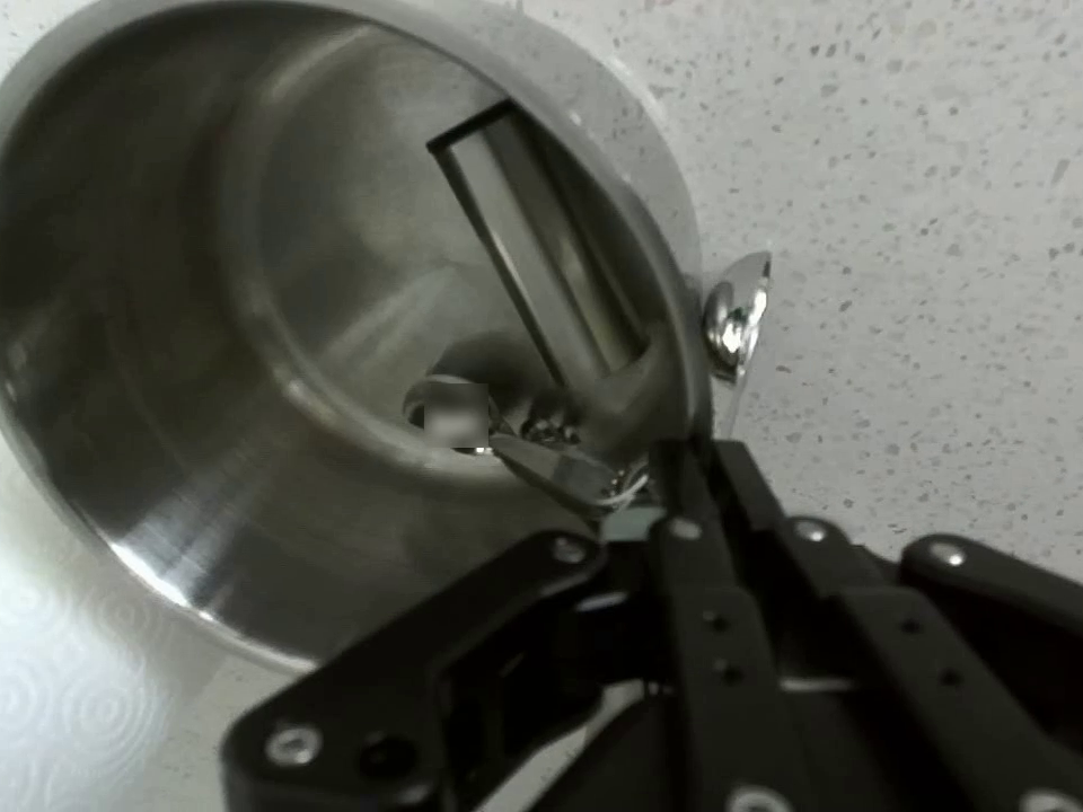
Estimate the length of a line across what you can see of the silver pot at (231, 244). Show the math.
True size ≈ 18.6 cm
Opposite edges: (8, 438), (639, 103)
Apparent size = √((639 - 8)² + (438 - 103)²) = 714 px
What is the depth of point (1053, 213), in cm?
22.6
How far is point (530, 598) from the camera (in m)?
0.109
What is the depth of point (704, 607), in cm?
10.1
